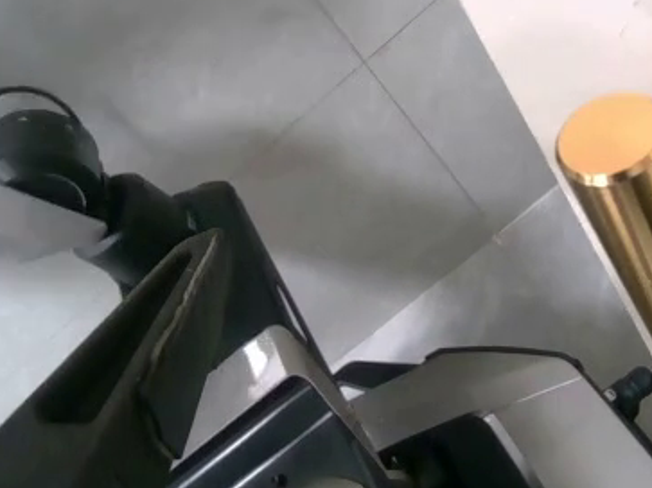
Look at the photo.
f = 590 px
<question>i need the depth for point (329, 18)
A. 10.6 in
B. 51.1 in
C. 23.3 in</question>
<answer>C. 23.3 in</answer>
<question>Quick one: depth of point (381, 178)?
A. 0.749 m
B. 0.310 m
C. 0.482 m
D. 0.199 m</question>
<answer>A. 0.749 m</answer>
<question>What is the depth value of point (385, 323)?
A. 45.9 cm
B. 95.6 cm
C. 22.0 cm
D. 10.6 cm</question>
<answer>B. 95.6 cm</answer>
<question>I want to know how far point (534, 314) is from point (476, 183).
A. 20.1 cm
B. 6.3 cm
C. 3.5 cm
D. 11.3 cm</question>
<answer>A. 20.1 cm</answer>
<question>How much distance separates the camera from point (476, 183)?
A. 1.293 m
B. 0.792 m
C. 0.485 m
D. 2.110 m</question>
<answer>B. 0.792 m</answer>
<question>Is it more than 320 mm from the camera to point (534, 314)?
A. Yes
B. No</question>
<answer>A. Yes</answer>
